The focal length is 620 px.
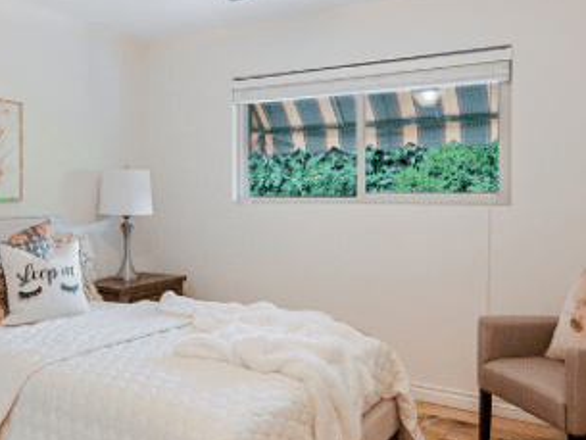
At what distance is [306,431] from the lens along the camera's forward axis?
2.06m

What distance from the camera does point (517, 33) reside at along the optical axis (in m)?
3.58

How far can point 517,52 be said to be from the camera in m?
3.59

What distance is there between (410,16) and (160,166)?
203 centimetres

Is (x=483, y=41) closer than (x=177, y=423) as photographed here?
No

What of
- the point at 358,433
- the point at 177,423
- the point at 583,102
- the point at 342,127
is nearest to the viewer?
the point at 177,423

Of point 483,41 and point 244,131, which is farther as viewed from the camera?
point 244,131

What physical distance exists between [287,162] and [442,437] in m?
1.97

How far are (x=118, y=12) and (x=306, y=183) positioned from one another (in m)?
1.68

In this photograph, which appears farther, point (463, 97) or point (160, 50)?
point (160, 50)

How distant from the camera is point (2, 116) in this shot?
11.3 ft

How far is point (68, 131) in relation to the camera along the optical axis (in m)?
3.95

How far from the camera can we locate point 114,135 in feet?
14.3

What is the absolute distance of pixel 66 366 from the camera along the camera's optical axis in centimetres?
207

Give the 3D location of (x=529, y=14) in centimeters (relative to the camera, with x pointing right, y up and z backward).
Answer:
(123, 110, -355)

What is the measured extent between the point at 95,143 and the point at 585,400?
318cm

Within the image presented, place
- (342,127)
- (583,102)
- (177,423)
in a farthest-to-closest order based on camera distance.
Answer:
(342,127) > (583,102) > (177,423)

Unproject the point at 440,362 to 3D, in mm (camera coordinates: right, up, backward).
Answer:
(823, -814, -3816)

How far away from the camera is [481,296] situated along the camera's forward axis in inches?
145

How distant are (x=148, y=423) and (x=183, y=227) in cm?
286

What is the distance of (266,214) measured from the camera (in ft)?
13.9

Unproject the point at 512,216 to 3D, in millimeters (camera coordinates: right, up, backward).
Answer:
(1158, 27, -3632)

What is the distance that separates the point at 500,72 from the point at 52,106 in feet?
8.75
